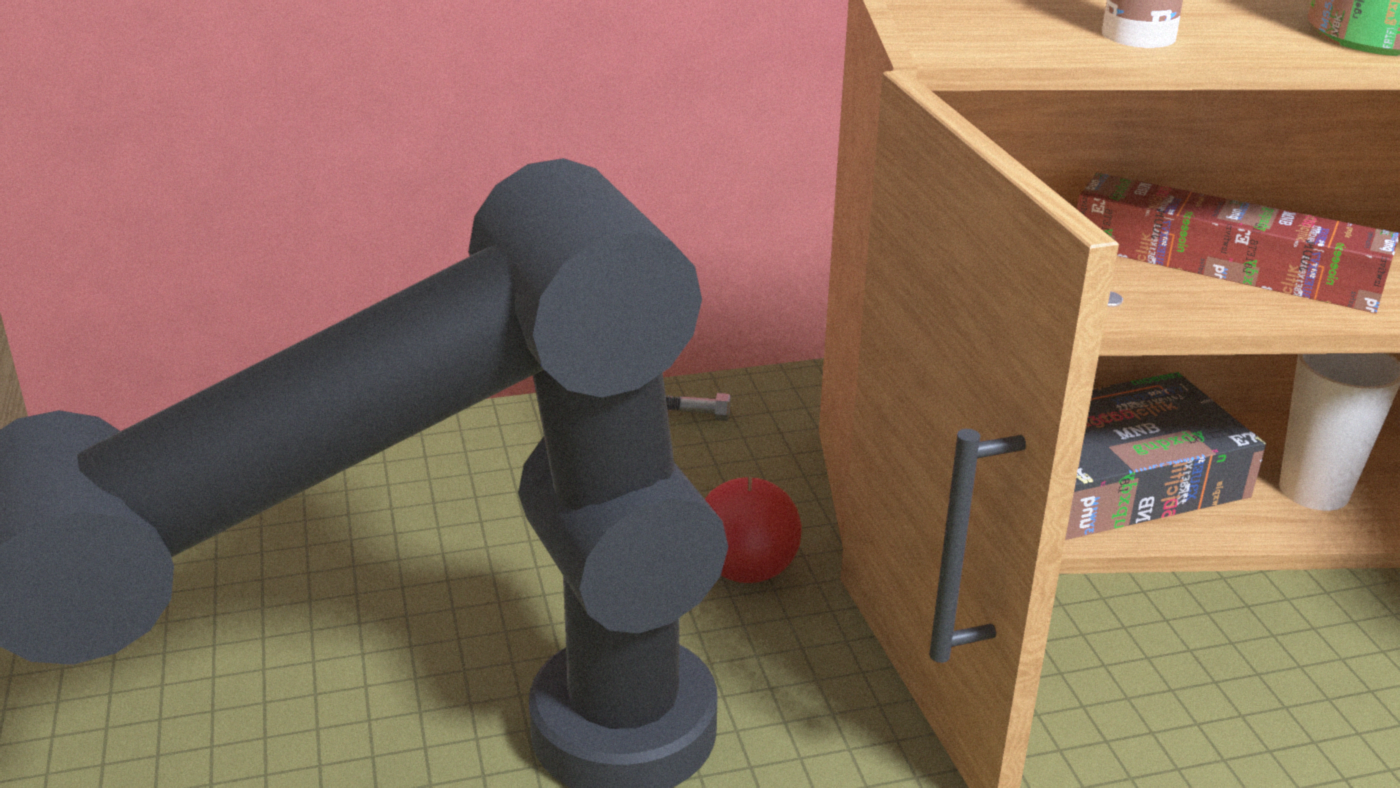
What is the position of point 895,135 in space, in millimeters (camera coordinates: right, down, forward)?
(107, -142, 819)

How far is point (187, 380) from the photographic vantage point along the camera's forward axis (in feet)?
4.993

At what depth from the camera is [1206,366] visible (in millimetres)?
1157

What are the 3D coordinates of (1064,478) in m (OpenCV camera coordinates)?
(0.173, 0.040, 0.710)

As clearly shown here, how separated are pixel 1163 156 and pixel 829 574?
381 millimetres

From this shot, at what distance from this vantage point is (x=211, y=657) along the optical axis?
0.943 meters

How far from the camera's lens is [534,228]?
0.687 m

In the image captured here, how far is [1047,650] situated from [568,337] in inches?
17.41

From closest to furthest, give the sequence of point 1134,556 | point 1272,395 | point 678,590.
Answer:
1. point 678,590
2. point 1134,556
3. point 1272,395

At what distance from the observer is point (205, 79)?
1.370m

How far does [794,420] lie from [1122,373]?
0.841 feet

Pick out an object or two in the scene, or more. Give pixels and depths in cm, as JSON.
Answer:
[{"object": "bolt", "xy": [702, 405], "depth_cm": 117.9}, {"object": "box", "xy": [1242, 241], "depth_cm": 97.7}]

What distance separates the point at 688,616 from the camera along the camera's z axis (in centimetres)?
98.3

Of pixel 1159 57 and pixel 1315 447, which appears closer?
pixel 1159 57

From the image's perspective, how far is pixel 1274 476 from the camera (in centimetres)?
110.7

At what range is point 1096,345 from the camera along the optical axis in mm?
673

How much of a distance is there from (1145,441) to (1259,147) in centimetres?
22.4

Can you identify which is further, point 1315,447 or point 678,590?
point 1315,447
